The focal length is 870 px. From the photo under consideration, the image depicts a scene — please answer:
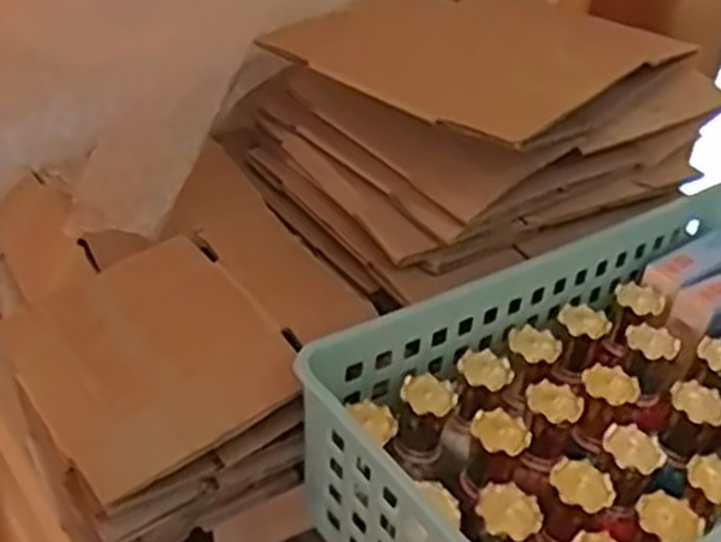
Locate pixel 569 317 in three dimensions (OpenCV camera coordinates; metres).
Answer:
(0.094, 0.020, 0.408)

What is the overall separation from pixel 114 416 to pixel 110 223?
0.341ft

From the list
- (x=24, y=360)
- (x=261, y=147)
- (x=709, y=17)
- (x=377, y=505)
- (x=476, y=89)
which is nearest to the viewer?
(x=377, y=505)

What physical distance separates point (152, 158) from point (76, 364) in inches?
4.43

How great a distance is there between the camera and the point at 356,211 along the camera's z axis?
1.414 feet

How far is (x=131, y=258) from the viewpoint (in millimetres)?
383

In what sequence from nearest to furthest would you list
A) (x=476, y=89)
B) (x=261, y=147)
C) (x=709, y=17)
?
(x=476, y=89), (x=261, y=147), (x=709, y=17)

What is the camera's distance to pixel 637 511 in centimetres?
33.0

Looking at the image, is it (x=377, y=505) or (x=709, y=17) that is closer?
(x=377, y=505)

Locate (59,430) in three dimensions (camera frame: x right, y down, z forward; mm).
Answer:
(-115, 61, 328)

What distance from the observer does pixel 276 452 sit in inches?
14.10

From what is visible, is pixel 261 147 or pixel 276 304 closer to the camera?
pixel 276 304

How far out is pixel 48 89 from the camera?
1.445 feet

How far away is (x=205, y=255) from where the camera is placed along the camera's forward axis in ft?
1.271

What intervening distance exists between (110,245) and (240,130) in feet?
0.454

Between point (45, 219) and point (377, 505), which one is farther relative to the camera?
point (45, 219)

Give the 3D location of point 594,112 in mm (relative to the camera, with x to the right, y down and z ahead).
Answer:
(111, -76, 426)

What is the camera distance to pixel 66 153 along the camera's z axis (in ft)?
1.388

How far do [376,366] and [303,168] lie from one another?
0.143 m

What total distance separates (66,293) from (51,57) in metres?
0.160

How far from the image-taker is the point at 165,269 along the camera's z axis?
14.80 inches

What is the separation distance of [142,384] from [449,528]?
123 millimetres

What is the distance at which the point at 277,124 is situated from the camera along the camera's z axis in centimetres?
48.0
